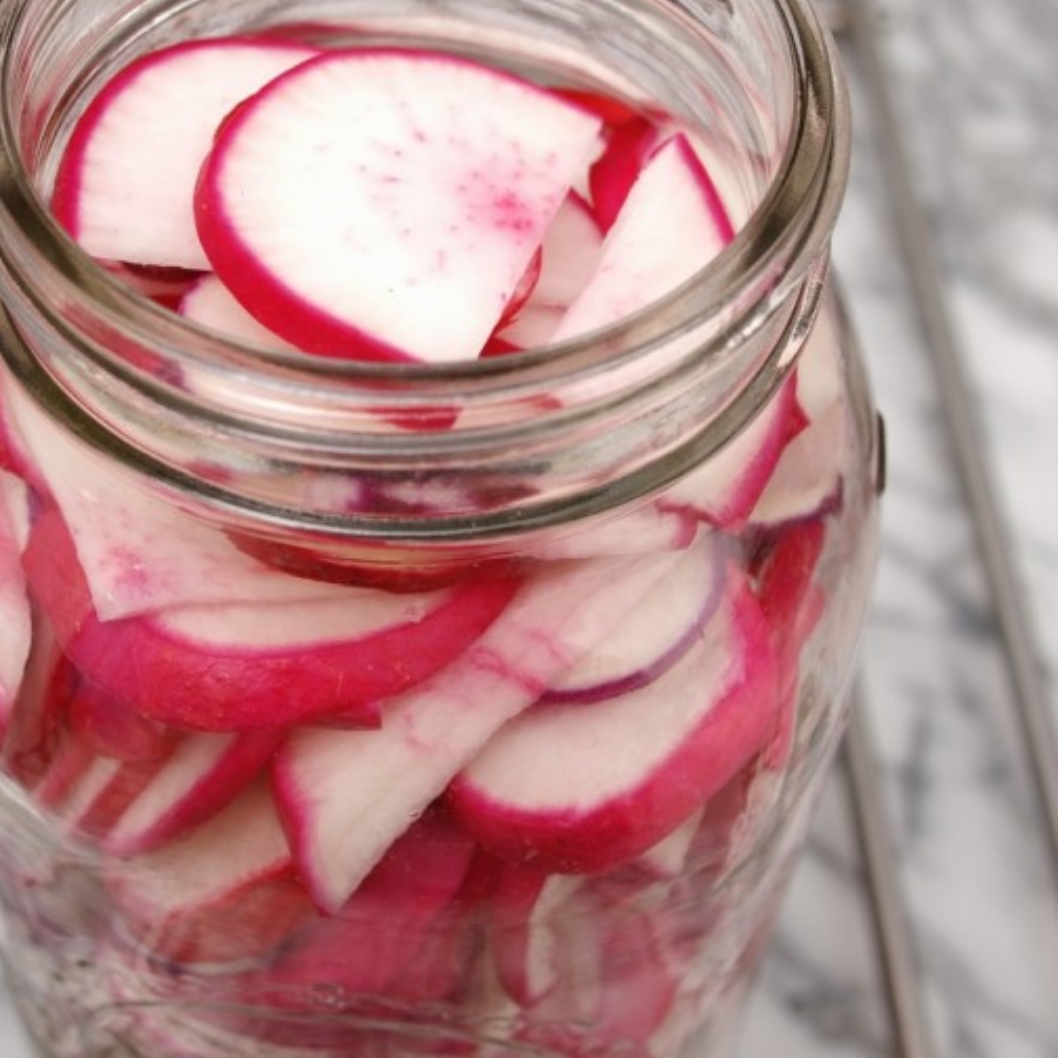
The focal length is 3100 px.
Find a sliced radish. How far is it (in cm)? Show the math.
Location: (257, 639)
Edge pixels: (55, 626), (467, 643)
Apparent size = sqrt((467 - 55)^2 + (643 - 626)^2) = 412 px
Actual size ≈ 3.8 cm
Distance from the camera = focal length * actual size / apparent size = 3100 * 3.8 / 412 = 28.6 cm
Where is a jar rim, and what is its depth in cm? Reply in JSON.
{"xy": [620, 341], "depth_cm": 26.5}
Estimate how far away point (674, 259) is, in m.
0.29
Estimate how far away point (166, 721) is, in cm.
28.5
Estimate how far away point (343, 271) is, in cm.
28.5
